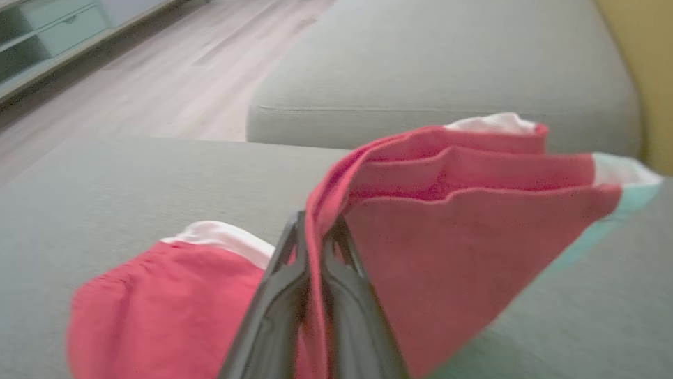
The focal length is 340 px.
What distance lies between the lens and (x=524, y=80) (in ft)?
1.45

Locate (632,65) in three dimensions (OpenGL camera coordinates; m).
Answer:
(0.407, 0.170, -0.488)

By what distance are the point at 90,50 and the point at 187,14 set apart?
2.566ft

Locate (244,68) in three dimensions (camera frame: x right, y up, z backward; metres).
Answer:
(-0.433, 0.567, -1.588)

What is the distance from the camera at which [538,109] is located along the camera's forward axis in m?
0.42

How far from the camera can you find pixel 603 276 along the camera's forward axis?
0.690ft

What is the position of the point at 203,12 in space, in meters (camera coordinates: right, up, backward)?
(-1.029, 1.364, -2.578)

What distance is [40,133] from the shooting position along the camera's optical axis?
148.7 centimetres

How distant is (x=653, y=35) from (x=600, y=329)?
44.8 centimetres

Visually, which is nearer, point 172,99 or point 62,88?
point 172,99

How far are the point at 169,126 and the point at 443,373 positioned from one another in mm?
1368

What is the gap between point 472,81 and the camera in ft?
1.51

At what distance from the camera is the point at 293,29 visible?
187.0 centimetres

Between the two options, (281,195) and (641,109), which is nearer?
(281,195)

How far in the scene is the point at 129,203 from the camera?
1.139ft

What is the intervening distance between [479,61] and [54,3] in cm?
230.3

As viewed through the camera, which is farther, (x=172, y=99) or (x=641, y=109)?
(x=172, y=99)

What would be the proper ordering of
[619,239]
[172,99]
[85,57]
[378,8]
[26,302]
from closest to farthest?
[619,239] < [26,302] < [378,8] < [172,99] < [85,57]

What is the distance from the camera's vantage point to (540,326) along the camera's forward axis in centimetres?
19.2

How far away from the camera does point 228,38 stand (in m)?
1.98

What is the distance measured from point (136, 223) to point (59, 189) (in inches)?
7.04

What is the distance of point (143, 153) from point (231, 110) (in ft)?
2.98

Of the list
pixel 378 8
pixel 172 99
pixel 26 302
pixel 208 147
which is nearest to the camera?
pixel 26 302
